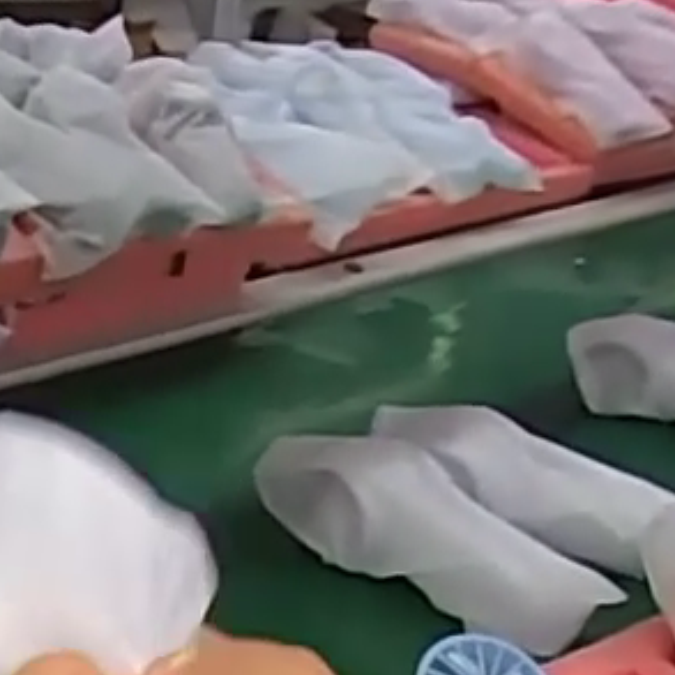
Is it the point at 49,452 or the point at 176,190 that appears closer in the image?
the point at 49,452

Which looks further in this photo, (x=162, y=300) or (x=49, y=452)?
(x=162, y=300)

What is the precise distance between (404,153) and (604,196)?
275 mm

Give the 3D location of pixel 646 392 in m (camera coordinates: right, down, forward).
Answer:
(0.203, 0.036, 0.891)

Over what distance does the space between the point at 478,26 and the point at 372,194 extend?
37.1cm

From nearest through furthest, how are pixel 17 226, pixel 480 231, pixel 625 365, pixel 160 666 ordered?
1. pixel 160 666
2. pixel 17 226
3. pixel 625 365
4. pixel 480 231

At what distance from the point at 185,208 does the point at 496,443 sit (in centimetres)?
25.8

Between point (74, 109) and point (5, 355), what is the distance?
0.19 meters

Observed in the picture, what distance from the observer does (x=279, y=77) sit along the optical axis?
1.19 m

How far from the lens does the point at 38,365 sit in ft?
2.69

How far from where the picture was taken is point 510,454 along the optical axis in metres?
0.74

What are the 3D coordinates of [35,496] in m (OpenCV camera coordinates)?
(-0.058, 0.031, 0.250)

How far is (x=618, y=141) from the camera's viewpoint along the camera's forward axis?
4.191 feet

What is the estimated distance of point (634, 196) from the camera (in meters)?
1.32

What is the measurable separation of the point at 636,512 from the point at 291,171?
451mm

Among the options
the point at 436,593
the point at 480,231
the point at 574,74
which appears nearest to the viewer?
the point at 436,593

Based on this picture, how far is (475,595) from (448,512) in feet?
0.15

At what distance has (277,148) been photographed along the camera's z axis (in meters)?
1.07

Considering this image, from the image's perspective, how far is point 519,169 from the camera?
118.8cm

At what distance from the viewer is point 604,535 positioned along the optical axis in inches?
28.29

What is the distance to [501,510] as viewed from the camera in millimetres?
716

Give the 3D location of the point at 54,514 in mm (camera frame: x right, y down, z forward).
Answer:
(-55, 34, 250)

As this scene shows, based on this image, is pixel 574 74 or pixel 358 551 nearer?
pixel 358 551
